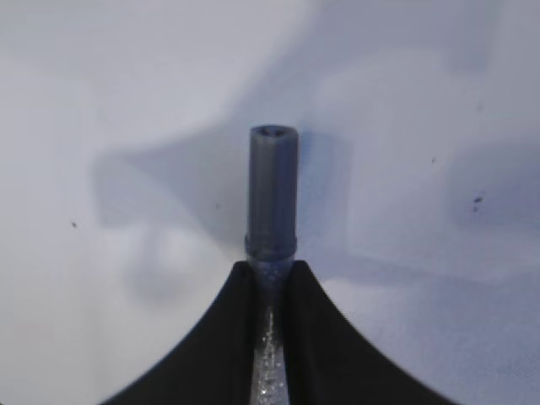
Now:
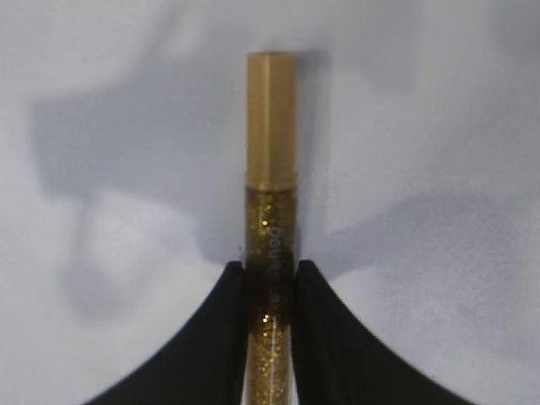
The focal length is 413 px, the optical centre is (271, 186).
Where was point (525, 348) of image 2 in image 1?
out of view
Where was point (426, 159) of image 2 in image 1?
out of view
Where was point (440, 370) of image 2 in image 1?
out of view
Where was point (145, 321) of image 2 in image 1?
out of view
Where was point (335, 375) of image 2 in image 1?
on the gripper
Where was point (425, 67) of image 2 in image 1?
out of view
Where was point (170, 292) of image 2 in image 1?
out of view
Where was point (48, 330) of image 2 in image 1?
out of view
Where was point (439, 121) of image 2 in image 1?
out of view
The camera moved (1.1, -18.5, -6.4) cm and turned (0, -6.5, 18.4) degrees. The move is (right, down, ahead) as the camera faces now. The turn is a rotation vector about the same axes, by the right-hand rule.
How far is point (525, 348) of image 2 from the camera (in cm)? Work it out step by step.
Match in image 1: out of view, so can't triangulate
Depth by eye ~ 13.4 cm
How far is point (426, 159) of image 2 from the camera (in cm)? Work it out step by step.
Match in image 1: out of view, so can't triangulate
Depth by eye ~ 11.2 cm
